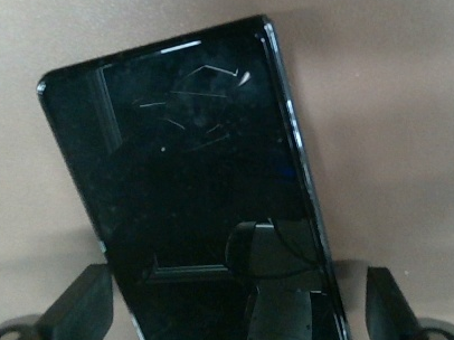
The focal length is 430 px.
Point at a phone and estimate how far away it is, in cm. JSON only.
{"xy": [178, 139], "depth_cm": 12.5}
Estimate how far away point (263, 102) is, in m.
0.120
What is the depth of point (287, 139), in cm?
12.3
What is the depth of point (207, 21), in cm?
12.7
